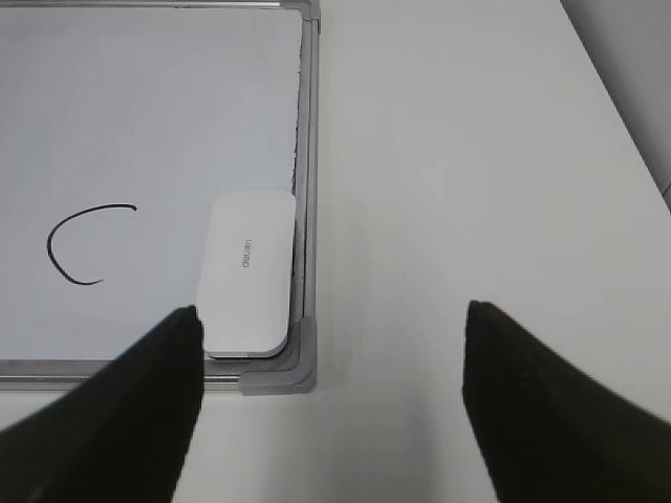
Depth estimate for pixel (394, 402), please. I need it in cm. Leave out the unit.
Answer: 33.3
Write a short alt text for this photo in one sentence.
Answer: A framed whiteboard with a curved black mark and a white eraser lies on a pale tabletop.
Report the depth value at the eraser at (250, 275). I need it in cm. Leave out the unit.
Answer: 34.1
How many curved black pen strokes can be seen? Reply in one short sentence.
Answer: There is one curved black stroke.
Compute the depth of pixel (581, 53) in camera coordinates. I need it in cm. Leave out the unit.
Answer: 54.9
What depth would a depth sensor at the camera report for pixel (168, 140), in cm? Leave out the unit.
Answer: 45.9
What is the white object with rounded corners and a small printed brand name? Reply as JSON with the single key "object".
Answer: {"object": "whiteboard eraser"}
